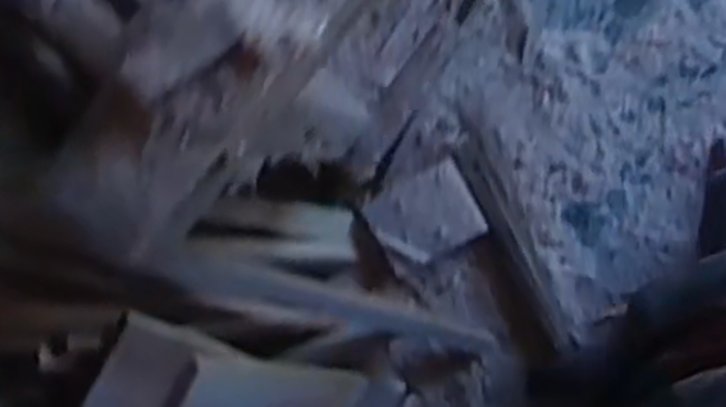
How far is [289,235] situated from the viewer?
1422 mm

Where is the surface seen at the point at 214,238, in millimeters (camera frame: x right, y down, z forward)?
(-214, 51, 1383)

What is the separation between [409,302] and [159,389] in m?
0.395

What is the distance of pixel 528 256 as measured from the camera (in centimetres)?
142.6

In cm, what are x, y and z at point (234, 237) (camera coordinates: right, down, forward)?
(-18.7, 4.9, 139.5)

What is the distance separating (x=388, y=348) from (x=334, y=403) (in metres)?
0.127

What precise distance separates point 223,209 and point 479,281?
1.337ft

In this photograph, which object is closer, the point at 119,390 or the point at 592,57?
the point at 119,390

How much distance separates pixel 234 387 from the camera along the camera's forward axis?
131.6 centimetres

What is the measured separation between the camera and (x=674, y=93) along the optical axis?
1.389 meters

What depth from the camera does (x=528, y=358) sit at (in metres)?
1.447

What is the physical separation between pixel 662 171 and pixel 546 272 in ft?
0.759

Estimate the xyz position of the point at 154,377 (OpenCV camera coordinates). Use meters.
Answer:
(-0.272, 0.228, 1.257)

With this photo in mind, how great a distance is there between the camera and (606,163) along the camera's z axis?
1420 mm

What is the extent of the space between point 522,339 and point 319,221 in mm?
362

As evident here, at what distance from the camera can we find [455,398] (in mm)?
1470

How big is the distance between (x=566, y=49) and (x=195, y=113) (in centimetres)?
75.7

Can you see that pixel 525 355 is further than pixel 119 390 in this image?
Yes

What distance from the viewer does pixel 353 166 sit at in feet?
4.043

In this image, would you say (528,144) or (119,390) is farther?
(528,144)

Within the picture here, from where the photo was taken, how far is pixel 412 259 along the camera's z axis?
1389 mm
